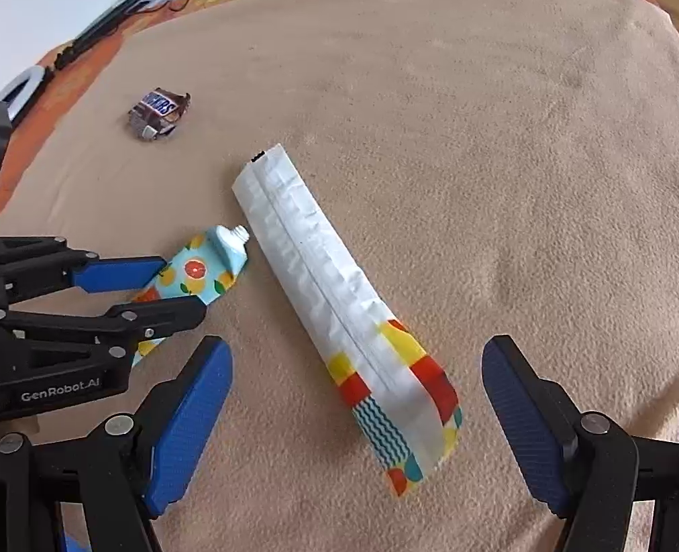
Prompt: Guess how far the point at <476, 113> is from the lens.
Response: 0.233 metres

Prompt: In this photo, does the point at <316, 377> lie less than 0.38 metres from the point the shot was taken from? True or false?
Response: true

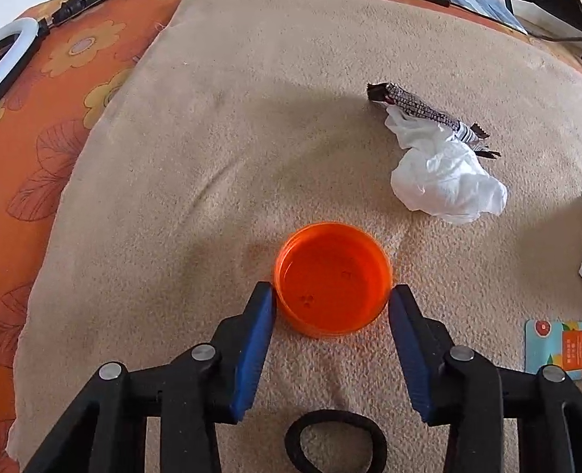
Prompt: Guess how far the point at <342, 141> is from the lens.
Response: 0.173 metres

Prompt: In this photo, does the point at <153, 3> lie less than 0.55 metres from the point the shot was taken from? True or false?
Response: true

